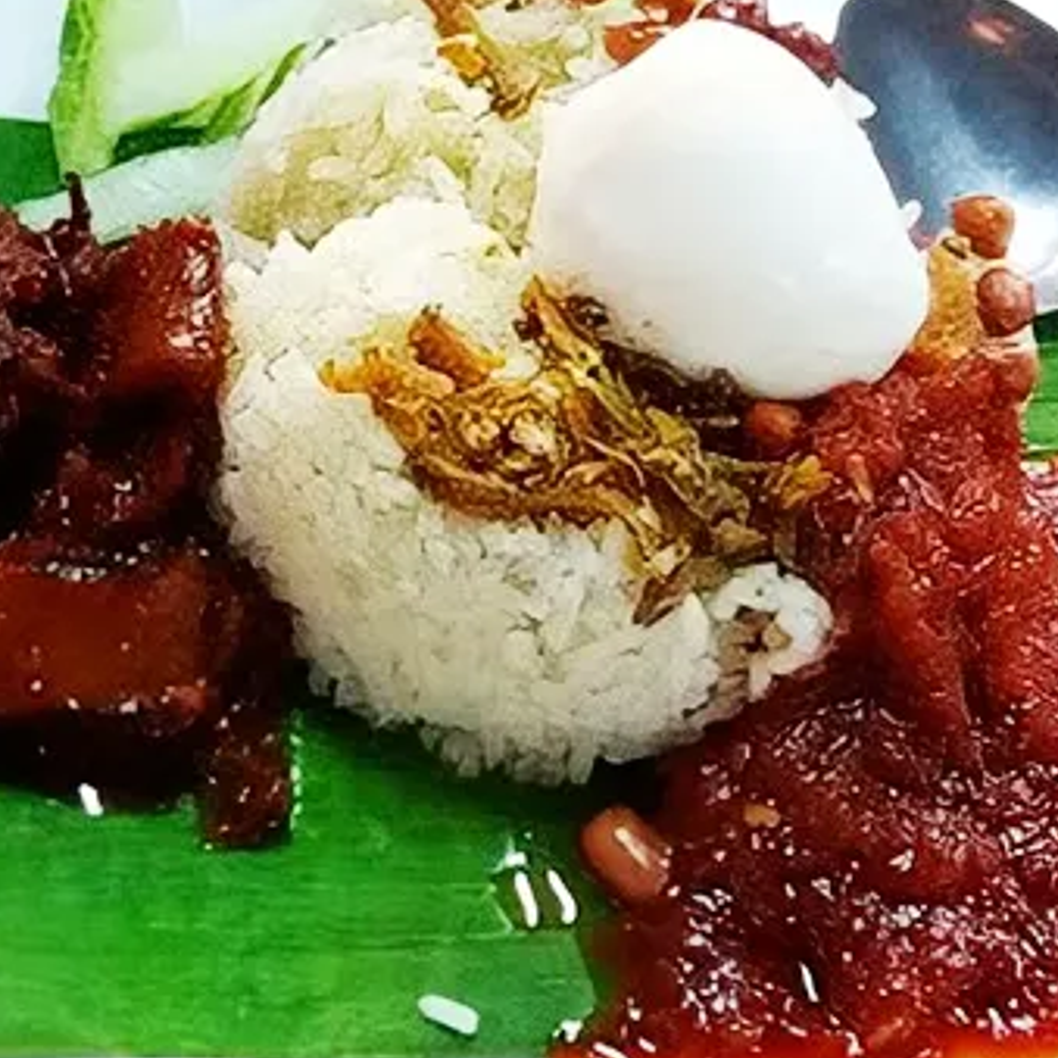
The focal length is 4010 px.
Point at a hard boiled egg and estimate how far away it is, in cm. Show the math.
Position in the image: (728, 216)
Opposite edges: (569, 98), (903, 347)
Span in pixels = √((903 - 569)² + (347 - 98)²) = 417 px
Real span ≈ 5.0 cm
Depth = focal length · real span / span in pixels = 4010 · 5.0 / 417 = 48.1 cm
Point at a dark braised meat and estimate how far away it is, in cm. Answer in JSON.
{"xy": [14, 494], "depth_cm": 49.3}
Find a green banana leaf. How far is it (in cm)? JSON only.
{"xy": [385, 803], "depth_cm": 47.4}
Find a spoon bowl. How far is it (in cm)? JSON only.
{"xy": [1012, 132], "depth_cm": 53.8}
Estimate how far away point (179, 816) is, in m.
0.47
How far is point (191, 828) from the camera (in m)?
0.47
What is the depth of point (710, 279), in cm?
47.7
